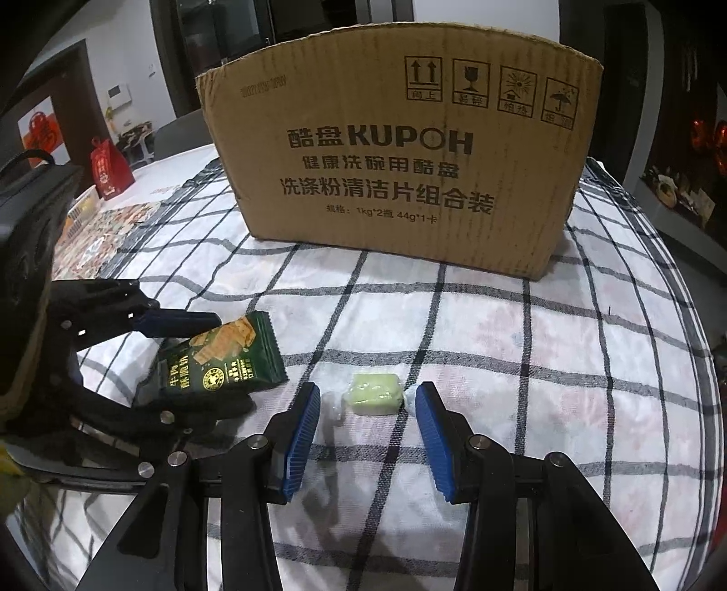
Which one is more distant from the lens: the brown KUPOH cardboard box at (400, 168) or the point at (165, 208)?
the point at (165, 208)
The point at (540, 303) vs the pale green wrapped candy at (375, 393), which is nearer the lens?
the pale green wrapped candy at (375, 393)
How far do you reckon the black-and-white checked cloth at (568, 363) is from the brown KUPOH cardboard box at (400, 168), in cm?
approx. 14.6 cm
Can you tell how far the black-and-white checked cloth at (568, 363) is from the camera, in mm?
approx. 130 mm
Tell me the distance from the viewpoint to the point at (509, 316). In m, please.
approx. 0.155 m
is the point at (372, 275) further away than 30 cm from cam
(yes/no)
no
